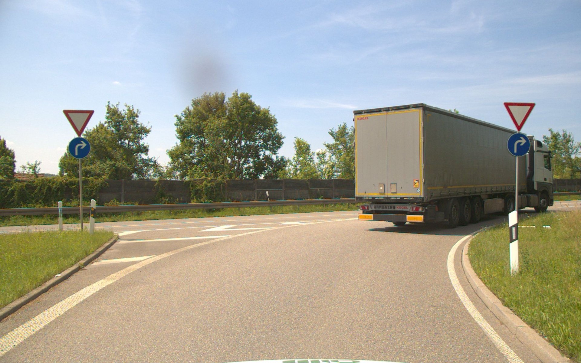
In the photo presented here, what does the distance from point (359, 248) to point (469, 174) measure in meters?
8.64

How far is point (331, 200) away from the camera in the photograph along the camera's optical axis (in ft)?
105

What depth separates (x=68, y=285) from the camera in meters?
7.09

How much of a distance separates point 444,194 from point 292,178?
1786cm

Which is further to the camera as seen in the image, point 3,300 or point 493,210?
point 493,210

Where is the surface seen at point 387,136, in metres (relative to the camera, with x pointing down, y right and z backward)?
(-1.30, 3.00, -15.87)

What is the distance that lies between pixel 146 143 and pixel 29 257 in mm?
32696

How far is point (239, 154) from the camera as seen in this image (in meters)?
41.5

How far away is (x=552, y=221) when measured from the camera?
16842 mm

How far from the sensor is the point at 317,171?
124ft

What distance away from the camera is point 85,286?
7.08m

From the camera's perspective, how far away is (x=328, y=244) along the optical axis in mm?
12647

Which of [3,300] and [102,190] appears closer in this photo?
[3,300]

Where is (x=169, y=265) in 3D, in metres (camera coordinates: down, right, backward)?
(1.56, -2.39, -9.25)

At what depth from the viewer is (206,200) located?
28257 millimetres

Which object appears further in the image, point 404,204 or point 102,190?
point 102,190

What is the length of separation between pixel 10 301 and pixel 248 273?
3652mm

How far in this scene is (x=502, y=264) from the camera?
8.31 m

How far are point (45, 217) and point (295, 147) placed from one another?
19.4 m

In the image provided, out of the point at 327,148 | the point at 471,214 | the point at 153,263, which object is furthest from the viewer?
the point at 327,148

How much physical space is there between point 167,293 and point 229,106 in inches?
1366

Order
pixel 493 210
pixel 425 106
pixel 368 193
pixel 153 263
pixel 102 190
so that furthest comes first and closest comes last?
pixel 102 190
pixel 493 210
pixel 368 193
pixel 425 106
pixel 153 263

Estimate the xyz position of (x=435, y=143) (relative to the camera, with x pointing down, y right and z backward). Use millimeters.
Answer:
(-1085, 4497, -15691)
